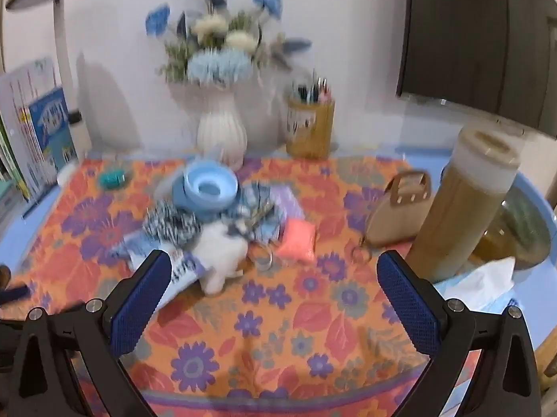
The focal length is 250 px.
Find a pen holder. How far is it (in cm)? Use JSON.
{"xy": [308, 124], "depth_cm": 45.7}
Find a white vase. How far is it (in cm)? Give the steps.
Position in the image: (222, 130)
Edge pixels: (199, 124), (245, 131)
Span in the image = √((245 − 199)² + (131 − 124)²) = 47 px
Physical span ≈ 8.4 cm
Distance = focal length × physical span / span in the image = 250 × 8.4 / 47 = 44.7 cm
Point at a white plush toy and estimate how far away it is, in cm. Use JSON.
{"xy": [217, 250], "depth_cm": 26.0}
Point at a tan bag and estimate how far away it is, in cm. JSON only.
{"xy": [397, 218], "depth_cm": 29.0}
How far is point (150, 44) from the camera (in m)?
0.42
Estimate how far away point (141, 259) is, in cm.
23.1
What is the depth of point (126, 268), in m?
0.27
